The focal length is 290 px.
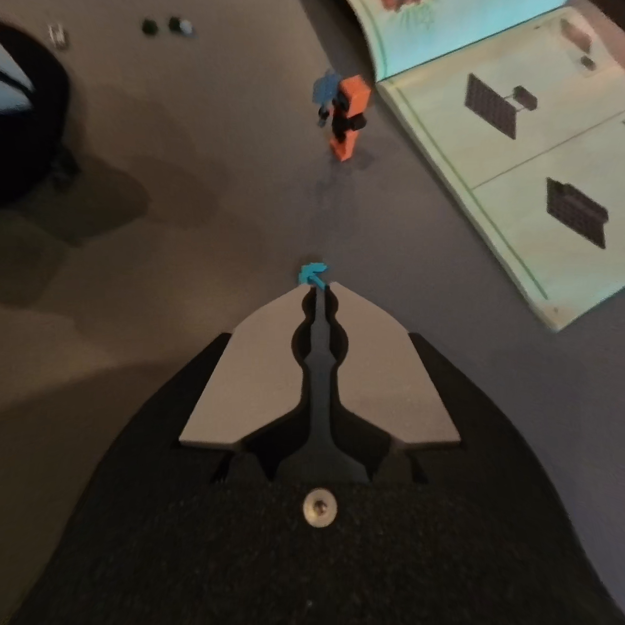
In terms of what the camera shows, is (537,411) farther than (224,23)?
No

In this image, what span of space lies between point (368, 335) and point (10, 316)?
0.628 ft

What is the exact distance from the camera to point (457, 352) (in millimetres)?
163

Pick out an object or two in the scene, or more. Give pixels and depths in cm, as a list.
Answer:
- open instruction booklet (534, 170): 18.6 cm
- teal pickaxe (312, 274): 16.7 cm
- grey bench (200, 203): 17.7 cm
- orange minifigure (347, 120): 15.7 cm

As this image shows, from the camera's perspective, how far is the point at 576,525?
0.15 meters

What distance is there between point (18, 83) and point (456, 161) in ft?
0.73

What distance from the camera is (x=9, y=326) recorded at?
15.8cm

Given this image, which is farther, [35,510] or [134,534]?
[35,510]

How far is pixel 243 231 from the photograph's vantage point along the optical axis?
174 millimetres

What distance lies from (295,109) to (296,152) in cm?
3.4

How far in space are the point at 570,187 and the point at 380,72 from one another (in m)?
0.15

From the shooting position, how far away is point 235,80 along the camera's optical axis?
0.643 feet

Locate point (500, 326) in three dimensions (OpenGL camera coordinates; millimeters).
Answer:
(111, -8, -167)

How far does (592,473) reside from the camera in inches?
6.01

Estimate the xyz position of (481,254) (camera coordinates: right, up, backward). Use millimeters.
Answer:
(106, 37, -176)

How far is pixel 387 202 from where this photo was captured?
181 mm

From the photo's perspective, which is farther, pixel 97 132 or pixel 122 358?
pixel 97 132

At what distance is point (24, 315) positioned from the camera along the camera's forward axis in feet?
0.52
